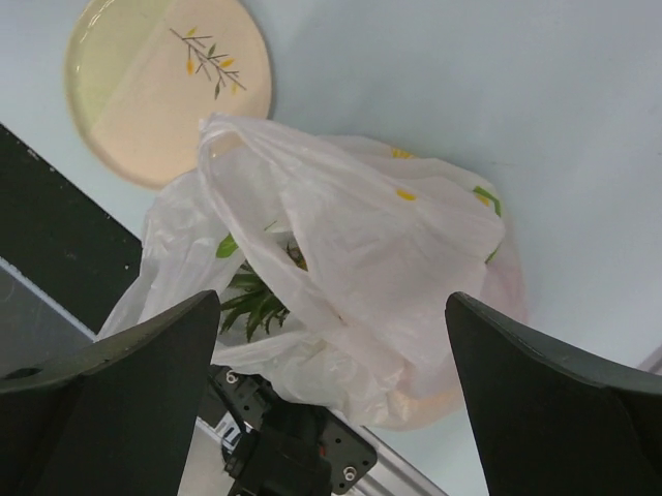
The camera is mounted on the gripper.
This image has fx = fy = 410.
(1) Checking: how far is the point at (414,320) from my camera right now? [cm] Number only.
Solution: 23.0
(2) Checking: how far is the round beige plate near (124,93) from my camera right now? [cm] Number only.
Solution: 40.3
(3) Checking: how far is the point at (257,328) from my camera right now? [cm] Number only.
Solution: 37.3
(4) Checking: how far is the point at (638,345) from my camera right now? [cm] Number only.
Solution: 41.1
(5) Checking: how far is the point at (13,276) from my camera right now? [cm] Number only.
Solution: 44.9
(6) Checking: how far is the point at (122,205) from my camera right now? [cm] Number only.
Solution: 42.9
